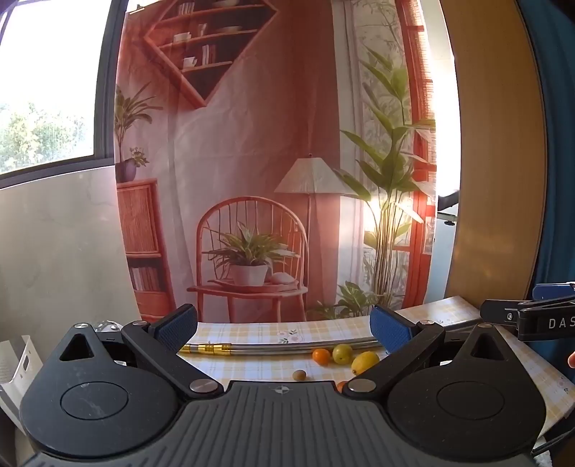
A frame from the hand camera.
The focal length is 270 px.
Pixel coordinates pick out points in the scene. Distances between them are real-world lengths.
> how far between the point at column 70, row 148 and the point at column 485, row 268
That's roughly 190.4cm.
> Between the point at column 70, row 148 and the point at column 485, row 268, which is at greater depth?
The point at column 70, row 148 is the more distant one.
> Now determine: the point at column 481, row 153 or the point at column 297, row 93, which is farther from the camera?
The point at column 297, row 93 is farther.
